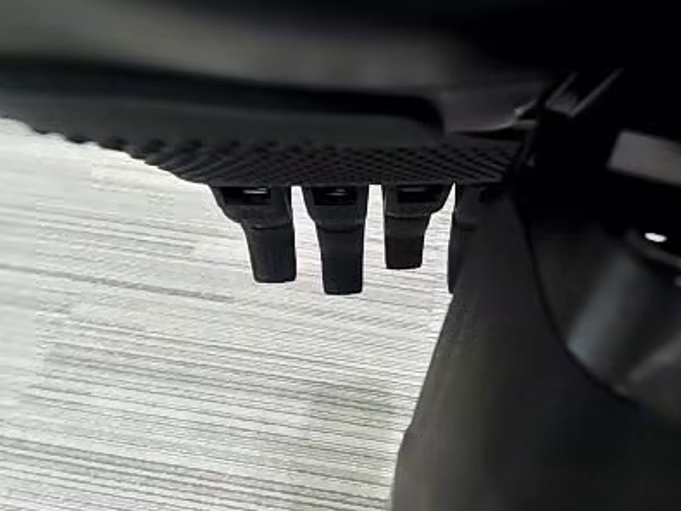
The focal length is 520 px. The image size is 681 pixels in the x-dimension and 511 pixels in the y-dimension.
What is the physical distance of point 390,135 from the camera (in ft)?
0.22

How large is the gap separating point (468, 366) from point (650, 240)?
0.03 meters

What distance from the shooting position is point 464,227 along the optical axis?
0.12m

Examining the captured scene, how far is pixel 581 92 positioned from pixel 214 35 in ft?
0.13

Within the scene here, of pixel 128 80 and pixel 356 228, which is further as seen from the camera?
pixel 356 228

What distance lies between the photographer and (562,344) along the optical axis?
0.192 ft

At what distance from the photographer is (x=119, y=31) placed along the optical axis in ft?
0.18

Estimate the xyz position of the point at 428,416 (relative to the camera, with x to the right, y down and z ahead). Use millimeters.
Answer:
(14, 26, 83)

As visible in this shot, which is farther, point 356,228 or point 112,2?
point 356,228

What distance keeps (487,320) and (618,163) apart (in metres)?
0.03

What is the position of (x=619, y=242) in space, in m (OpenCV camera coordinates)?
(0.031, -0.001, 0.055)

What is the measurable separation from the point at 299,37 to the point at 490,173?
4.2cm

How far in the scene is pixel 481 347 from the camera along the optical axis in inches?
2.77

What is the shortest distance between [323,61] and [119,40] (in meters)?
0.02

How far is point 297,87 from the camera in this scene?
0.06 m

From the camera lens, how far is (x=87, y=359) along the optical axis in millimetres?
636

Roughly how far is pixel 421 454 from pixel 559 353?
0.116ft

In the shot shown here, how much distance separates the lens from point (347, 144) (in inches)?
2.78

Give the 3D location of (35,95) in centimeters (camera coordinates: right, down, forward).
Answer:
(-3.4, -1.8, 6.1)

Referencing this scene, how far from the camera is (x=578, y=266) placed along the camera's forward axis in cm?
5.8

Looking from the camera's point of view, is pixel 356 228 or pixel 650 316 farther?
pixel 356 228
